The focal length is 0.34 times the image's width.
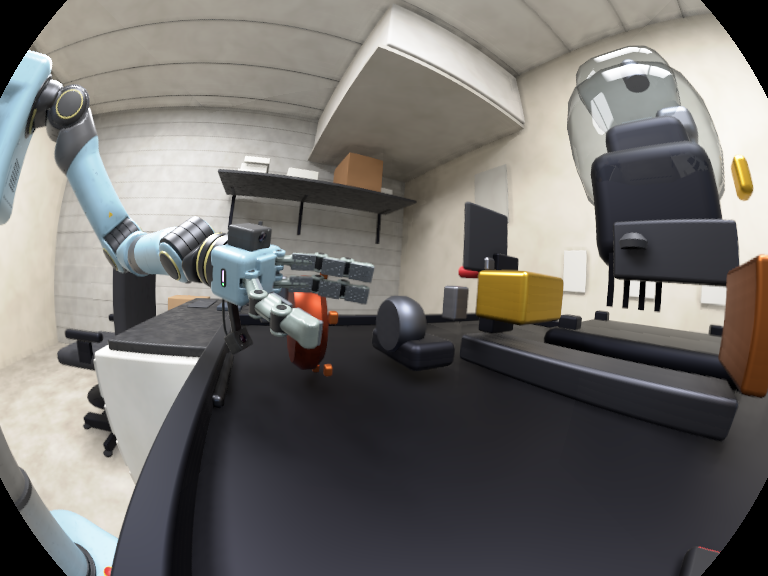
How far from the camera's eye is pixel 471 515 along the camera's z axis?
0.366 ft

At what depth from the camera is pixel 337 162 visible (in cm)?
285.4

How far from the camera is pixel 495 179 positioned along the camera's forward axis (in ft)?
6.647

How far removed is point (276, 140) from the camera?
2.601 meters

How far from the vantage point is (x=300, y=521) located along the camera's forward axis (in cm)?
10.2

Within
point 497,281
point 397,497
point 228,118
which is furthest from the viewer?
point 228,118

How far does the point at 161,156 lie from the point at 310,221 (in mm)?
2128

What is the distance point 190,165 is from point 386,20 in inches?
99.22

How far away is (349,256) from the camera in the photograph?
3154 millimetres

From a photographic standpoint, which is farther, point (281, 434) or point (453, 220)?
point (453, 220)

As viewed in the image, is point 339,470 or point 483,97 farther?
point 483,97

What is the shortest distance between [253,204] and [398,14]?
7.820ft

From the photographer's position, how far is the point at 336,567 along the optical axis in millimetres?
73

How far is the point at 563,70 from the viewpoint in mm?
1208

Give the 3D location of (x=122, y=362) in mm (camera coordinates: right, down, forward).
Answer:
(-854, 243, 506)

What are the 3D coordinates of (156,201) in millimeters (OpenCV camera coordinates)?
(-2576, -980, 2001)

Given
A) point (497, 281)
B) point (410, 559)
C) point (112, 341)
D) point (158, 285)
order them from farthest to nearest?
1. point (158, 285)
2. point (112, 341)
3. point (497, 281)
4. point (410, 559)

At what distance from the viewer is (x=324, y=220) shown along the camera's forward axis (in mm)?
2976

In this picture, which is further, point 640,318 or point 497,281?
point 640,318

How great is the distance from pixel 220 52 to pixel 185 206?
169.6 cm

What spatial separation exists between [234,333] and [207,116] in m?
3.483

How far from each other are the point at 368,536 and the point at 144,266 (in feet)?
1.435

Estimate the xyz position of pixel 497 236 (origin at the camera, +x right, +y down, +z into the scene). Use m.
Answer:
(0.230, -0.105, 0.483)
